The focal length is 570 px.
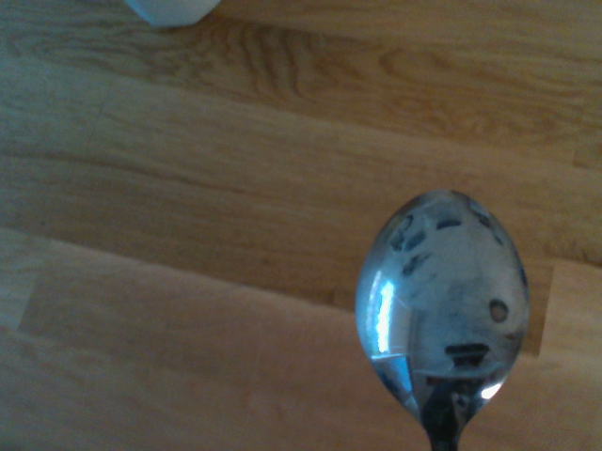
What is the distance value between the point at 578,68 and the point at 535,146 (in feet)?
0.17

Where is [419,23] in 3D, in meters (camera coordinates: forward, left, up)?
(0.324, -0.067, 0.111)

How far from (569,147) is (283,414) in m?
0.20

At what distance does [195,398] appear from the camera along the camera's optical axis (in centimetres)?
27.9

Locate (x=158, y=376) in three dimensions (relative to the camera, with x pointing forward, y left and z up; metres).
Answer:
(0.283, 0.071, -0.077)

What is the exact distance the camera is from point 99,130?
0.33 m

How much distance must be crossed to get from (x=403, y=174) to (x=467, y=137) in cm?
3.9

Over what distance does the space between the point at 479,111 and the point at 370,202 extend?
77mm

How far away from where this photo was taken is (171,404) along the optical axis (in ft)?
0.92

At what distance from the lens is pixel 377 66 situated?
31.9cm

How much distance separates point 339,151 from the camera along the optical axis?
0.31 m

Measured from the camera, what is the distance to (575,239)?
282 millimetres

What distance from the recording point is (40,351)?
0.961ft

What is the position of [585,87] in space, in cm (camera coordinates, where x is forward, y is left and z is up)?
(30.3, -14.9, 7.0)

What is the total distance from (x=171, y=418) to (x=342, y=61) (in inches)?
8.23

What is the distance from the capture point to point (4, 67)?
1.127ft

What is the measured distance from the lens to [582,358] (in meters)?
0.27

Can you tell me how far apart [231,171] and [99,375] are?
0.405 ft

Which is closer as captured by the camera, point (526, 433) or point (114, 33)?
point (526, 433)
